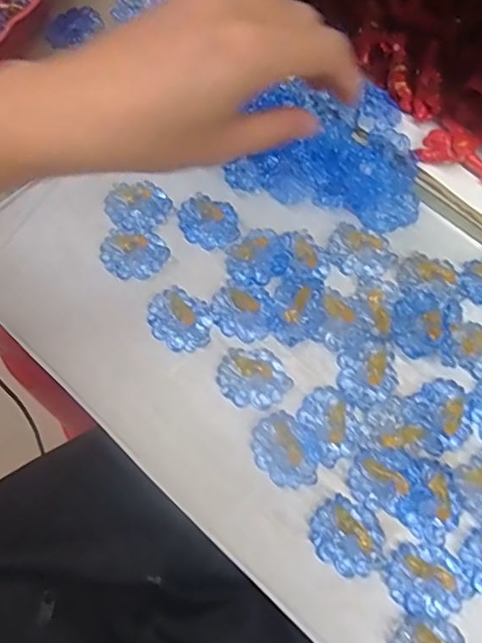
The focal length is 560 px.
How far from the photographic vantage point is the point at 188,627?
0.339 m

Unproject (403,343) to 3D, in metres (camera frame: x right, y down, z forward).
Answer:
(0.086, 0.011, 0.294)

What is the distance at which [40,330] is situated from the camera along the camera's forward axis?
0.308 m

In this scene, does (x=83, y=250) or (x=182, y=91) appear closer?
(x=182, y=91)

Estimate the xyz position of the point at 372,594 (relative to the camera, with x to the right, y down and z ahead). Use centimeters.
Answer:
(6.1, 12.7, 26.9)

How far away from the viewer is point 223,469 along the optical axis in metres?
0.287

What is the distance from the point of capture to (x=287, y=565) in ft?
0.897

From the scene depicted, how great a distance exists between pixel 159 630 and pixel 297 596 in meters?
0.110

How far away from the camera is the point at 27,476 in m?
0.422

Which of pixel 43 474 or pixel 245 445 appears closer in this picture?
pixel 245 445

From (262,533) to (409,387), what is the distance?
105 mm

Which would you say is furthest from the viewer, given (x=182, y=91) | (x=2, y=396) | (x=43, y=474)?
(x=2, y=396)

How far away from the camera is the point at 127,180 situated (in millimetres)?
331

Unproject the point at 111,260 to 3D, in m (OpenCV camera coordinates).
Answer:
(-0.074, -0.035, 0.317)

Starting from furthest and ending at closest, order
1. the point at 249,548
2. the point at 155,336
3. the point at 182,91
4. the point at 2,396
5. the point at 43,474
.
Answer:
the point at 2,396, the point at 43,474, the point at 155,336, the point at 249,548, the point at 182,91

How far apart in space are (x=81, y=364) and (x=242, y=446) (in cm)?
9.7

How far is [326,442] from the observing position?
0.940 ft

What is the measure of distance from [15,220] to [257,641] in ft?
0.924

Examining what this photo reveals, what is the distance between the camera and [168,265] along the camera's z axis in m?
0.319

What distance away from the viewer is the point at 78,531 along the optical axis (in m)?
0.365

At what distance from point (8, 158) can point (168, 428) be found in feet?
0.509

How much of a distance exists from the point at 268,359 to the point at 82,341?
0.102 metres
